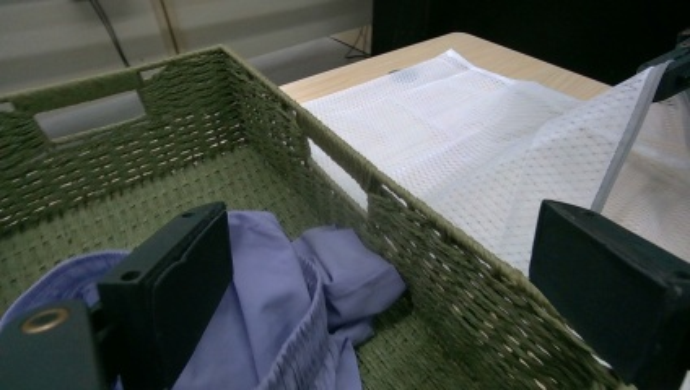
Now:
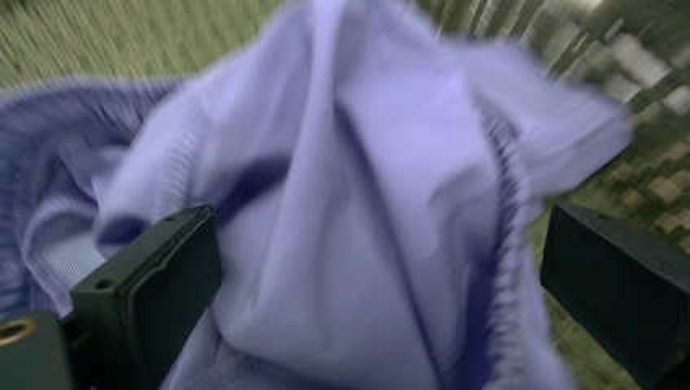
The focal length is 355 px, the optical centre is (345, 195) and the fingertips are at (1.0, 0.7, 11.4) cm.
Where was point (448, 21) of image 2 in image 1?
[326, 215]
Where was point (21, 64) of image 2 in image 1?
[73, 241]
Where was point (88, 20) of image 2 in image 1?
[120, 216]
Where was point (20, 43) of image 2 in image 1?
[76, 229]
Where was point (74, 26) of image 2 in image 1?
[111, 220]
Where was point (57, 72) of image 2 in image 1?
[93, 245]
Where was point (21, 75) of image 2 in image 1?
[72, 248]
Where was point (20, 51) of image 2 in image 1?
[75, 234]
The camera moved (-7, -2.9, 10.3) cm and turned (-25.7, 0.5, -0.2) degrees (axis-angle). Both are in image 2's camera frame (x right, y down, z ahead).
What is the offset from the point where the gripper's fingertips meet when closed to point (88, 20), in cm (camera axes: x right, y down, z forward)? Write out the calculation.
Same point in image 1: (120, 216)
Lens distortion: small, but the parallax is too slight for a reliable depth
Estimated depth ≈ 21.1 cm
Right of the camera ≈ -15.5 cm
Down from the camera ≈ -10.6 cm
Offset = (right, down, depth) - fingertips = (-15.5, -10.6, 21.1) - (1.0, 0.7, 11.4) = (-16.5, -11.3, 9.7) cm
Between the fingers? no
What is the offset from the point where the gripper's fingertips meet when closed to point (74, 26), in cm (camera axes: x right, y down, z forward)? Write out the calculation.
Same point in image 1: (111, 220)
Lens distortion: small, but the parallax is too slight for a reliable depth
Estimated depth ≈ 20.9 cm
Right of the camera ≈ -16.2 cm
Down from the camera ≈ -10.1 cm
Offset = (right, down, depth) - fingertips = (-16.2, -10.1, 20.9) - (1.0, 0.7, 11.4) = (-17.2, -10.8, 9.5) cm
Between the fingers? no
